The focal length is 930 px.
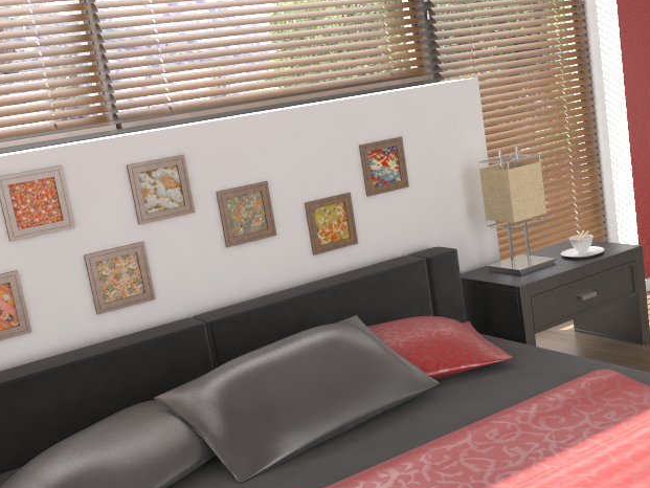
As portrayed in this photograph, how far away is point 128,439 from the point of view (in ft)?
8.15

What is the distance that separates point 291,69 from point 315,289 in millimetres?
956

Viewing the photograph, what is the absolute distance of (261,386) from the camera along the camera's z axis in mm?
2583

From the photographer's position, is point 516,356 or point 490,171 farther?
point 490,171

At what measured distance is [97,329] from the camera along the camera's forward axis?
3099mm

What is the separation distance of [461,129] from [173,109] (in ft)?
3.84

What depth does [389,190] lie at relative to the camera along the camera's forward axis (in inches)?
143

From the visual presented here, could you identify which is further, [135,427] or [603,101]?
[603,101]

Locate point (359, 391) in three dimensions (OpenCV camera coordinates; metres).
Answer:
(0.10, 0.42, 2.65)

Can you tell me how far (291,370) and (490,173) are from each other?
142 centimetres

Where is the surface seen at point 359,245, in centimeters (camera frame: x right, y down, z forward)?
(13, 1, 360)

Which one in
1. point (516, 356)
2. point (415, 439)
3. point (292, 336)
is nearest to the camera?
point (415, 439)

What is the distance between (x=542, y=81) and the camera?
14.5ft

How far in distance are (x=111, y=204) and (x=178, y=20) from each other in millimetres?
791

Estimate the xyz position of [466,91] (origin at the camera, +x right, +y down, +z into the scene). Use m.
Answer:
(0.58, -0.63, 3.82)

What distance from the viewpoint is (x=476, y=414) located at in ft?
8.49

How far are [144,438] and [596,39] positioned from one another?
3.13 m

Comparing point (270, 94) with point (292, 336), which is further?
point (270, 94)

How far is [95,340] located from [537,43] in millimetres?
2524

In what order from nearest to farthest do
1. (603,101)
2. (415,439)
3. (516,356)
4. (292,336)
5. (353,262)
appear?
(415,439), (292,336), (516,356), (353,262), (603,101)

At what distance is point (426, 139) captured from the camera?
373 cm

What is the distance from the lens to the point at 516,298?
348cm

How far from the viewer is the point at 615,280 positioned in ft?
12.3
